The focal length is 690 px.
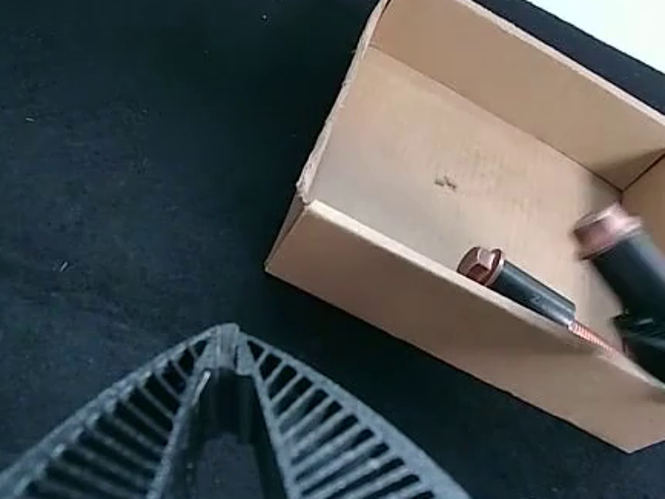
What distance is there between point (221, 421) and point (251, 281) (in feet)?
0.380

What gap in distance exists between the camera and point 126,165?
24.4 centimetres

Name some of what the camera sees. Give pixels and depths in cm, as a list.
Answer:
- box [464,155]: 33.9 cm

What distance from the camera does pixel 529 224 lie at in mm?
329

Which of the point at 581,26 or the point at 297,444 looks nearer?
the point at 297,444

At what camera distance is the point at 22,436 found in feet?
0.591

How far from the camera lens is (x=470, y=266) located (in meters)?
0.269

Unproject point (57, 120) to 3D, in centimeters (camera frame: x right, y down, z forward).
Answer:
(-9.8, -4.6, 24.4)

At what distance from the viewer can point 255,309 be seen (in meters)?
0.229

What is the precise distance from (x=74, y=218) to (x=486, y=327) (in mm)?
138

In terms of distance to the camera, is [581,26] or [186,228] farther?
[581,26]

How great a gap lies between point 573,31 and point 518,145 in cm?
16.5

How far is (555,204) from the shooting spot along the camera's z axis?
34.8 centimetres

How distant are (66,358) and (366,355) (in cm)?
9.6

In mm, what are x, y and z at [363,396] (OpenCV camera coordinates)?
(10, 48, 225)

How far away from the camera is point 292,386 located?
108 millimetres

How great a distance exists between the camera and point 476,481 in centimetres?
22.3

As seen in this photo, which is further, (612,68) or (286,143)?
(612,68)
